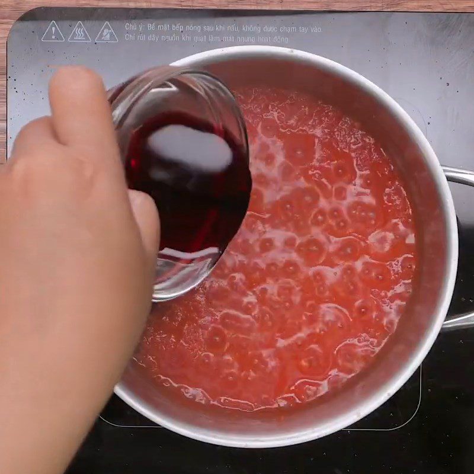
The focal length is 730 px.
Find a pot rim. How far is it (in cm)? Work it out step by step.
Position in the image: (449, 256)
Endpoints: (298, 442), (366, 78)
Size in the image = sqrt((366 - 298)^2 + (442 - 78)^2) = 370 px
Real size ≈ 18.4 cm
Distance = focal length * real size / size in the image = 730 * 18.4 / 370 = 36.3 cm
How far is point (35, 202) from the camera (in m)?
0.265
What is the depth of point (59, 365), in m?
0.263
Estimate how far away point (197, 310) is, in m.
0.393
